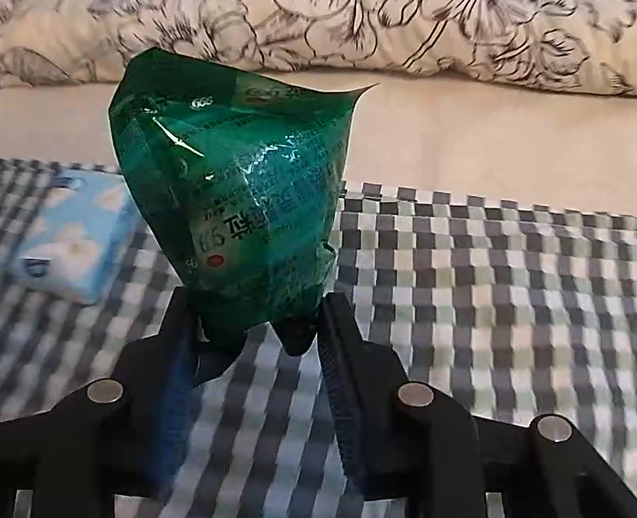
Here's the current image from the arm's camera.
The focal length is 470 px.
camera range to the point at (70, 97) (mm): 335
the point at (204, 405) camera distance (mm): 190
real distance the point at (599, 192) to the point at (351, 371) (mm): 233
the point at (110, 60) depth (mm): 320
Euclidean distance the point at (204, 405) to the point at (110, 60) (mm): 276
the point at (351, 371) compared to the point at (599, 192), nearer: point at (351, 371)
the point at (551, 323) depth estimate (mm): 199
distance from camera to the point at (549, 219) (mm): 229
